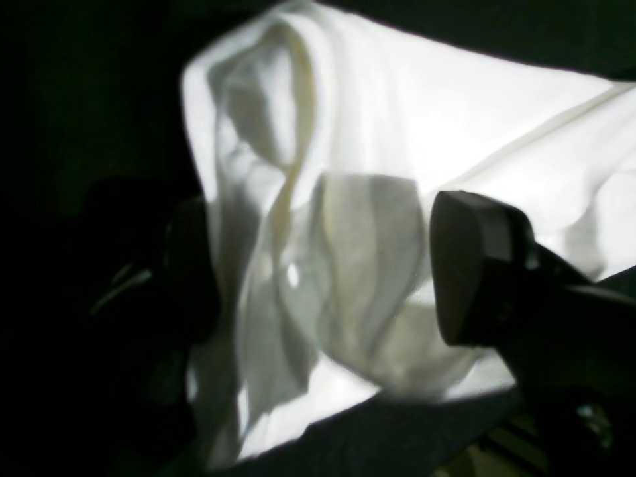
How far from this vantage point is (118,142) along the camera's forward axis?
10.3 centimetres

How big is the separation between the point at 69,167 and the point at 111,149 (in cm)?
1.1

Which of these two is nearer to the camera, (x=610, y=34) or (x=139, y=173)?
(x=139, y=173)

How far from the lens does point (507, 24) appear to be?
172 mm

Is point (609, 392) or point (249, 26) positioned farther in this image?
point (249, 26)

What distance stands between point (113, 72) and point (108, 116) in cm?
1.2

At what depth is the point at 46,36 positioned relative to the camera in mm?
89

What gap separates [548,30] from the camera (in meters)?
0.189

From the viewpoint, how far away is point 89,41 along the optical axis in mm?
93

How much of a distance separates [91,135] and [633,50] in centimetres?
33.2

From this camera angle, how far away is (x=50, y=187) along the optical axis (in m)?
0.097

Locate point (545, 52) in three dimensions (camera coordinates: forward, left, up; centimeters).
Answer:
(18.4, -12.1, 9.9)

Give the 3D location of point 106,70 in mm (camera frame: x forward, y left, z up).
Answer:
(97, 55, 44)

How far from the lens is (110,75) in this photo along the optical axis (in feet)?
0.320

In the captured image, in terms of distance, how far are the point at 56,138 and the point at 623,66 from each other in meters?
0.321

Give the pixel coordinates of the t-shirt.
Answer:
(424,120)

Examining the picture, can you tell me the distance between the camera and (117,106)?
10.0 cm

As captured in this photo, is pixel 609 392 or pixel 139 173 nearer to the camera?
pixel 609 392
